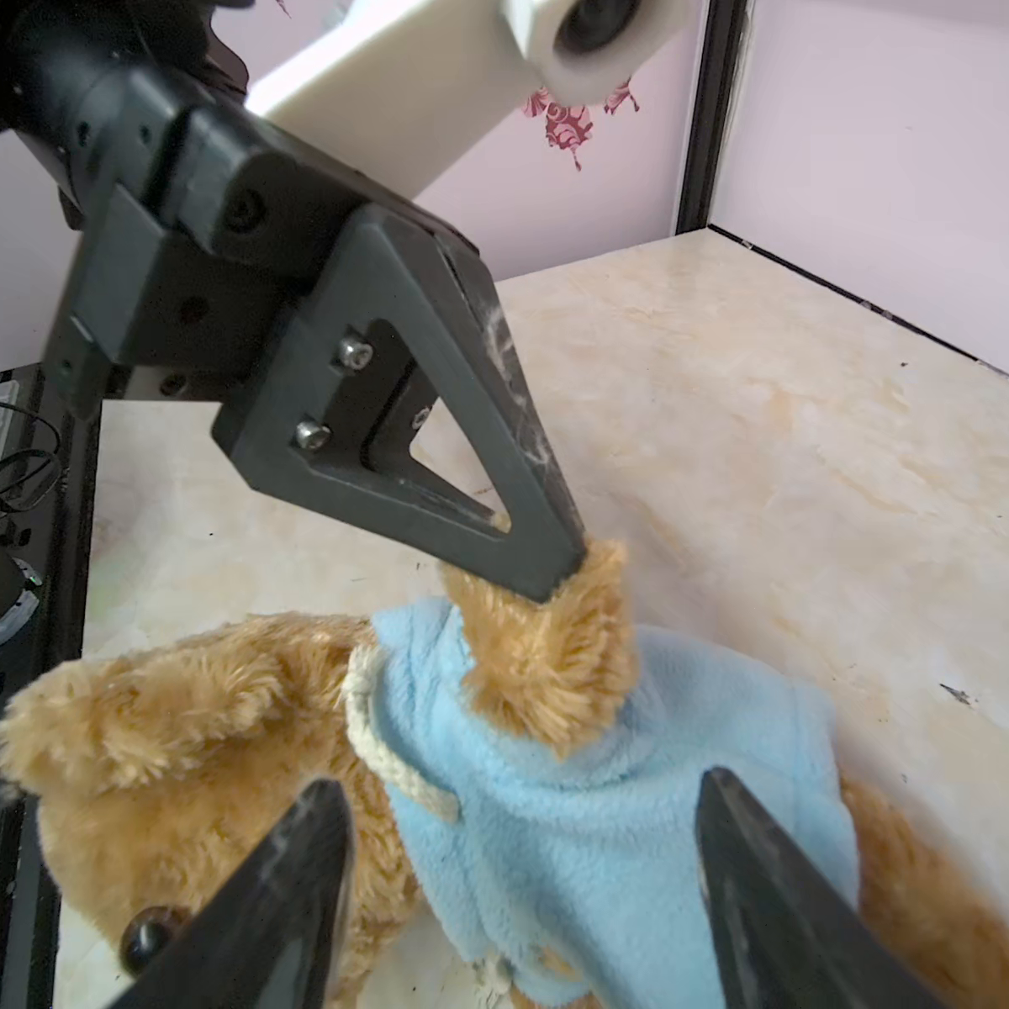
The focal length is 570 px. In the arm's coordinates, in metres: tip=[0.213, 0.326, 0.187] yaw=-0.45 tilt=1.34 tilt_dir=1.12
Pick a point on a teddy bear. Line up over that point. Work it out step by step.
Teddy bear: pixel (190, 742)
Where the gripper would land: (516, 915)
Error right in the image ≈ -0.086 m
Error up in the image ≈ 0.035 m
Image right, in the arm's axes = (cos(yaw), sin(yaw)) = (cos(-0.45), sin(-0.45)) = (0.900, -0.435)
Image up, in the arm's axes = (-sin(yaw), cos(yaw)) = (0.435, 0.900)
Move = error right × image right + error up × image up = -0.086 × (0.900, -0.435) + 0.035 × (0.435, 0.900) = (-0.062, 0.069) m
Goal = tip + move = (0.213, 0.326) + (-0.062, 0.069) = (0.151, 0.395) m
Length of the move = √((-0.062)² + 0.069²) = 0.093 m
Lined up already (within 0.02 m)? 0.093 ≥ 0.02, so no
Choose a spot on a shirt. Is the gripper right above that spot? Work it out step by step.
Shirt: pixel (606, 830)
Where the gripper would land: (516, 915)
Error right in the image ≈ 0.021 m
Error up in the image ≈ 0.010 m
Image right, in the arm's axes = (cos(yaw), sin(yaw)) = (cos(-0.45), sin(-0.45)) = (0.900, -0.435)
Image up, in the arm's axes = (-sin(yaw), cos(yaw)) = (0.435, 0.900)
Move = error right × image right + error up × image up = 0.021 × (0.900, -0.435) + 0.010 × (0.435, 0.900) = (0.023, 0.000) m
Goal = tip + move = (0.213, 0.326) + (0.023, 0.000) = (0.236, 0.326) m
Length of the move = √(0.023² + 0.000²) = 0.023 m
Lined up (within 0.02 m)? 0.023 ≥ 0.02, so no
